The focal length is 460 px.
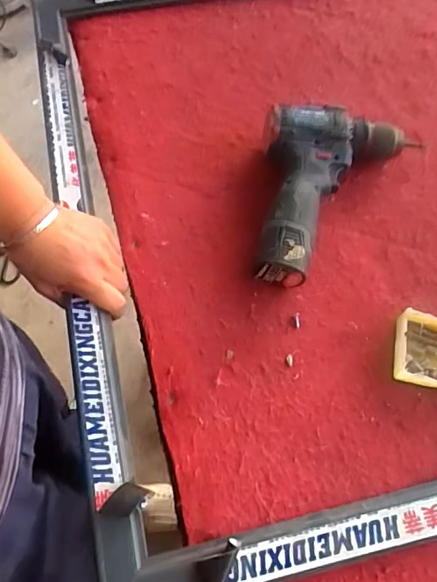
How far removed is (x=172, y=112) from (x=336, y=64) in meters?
0.225

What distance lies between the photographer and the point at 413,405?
0.415m

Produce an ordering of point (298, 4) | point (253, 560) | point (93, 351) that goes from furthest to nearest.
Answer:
point (298, 4), point (93, 351), point (253, 560)

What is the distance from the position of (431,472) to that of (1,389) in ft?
1.146

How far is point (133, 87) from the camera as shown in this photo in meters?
0.547

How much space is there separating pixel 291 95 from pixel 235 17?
158mm

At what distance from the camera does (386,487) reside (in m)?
0.385

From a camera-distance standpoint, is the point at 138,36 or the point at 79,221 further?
the point at 138,36

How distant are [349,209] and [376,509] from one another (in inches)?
11.66

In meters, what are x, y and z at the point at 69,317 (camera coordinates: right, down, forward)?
(-0.139, 0.024, 0.427)

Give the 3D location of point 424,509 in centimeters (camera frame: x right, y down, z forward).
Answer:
(16.5, 17.6, 36.7)

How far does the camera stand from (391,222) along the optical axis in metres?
0.497

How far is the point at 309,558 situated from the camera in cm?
35.2

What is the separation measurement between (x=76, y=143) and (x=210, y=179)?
5.94 inches

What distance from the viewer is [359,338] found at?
438mm

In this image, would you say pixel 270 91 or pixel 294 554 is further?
pixel 270 91

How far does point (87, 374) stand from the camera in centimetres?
40.6

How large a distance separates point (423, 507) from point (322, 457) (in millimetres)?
85

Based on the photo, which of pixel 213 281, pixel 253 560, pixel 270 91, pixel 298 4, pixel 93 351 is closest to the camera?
pixel 253 560

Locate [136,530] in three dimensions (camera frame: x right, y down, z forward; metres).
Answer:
(-0.064, 0.187, 0.356)

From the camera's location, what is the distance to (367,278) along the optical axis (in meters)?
0.464

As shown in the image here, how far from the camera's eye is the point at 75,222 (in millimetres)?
428

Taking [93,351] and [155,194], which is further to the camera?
[155,194]
